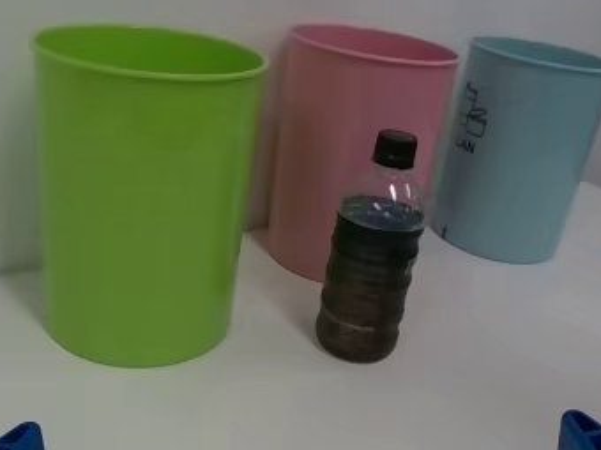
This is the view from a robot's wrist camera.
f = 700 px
Work out how long the lime green bin located at (144, 193) is.
25.7 centimeters.
Could you figure out which of the light blue bin located at (520, 145) and the lime green bin located at (144, 193) is farther away?
The light blue bin.
Looking at the light blue bin located at (520, 145), how wide is it?
14.4 centimeters.
Width across the lime green bin located at (144, 193), please.
13.7 centimeters.
Depth estimate for the PET bottle, please.
48.3 centimeters.
Depth reading at the pink bin located at (347, 145)?
57.3 centimeters.
